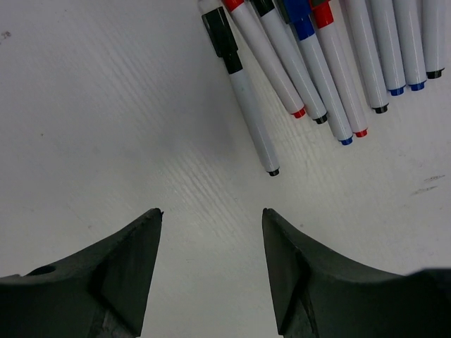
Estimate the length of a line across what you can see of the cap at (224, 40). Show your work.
Actual span ≈ 1.2 cm
Endpoints: (213, 45), (233, 37)
Span in the image = sqrt((233 - 213)^2 + (45 - 37)^2) = 22 px
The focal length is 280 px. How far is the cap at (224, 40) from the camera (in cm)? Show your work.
Distance from the camera = focal length * actual span / span in the image = 280 * 1.2 / 22 = 15.3 cm
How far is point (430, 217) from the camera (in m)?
0.207
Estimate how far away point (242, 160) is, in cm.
18.6
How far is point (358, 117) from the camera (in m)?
0.173
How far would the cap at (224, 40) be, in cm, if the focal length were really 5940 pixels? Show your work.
Distance from the camera = focal length * actual span / span in the image = 5940 * 1.2 / 22 = 324.0 cm
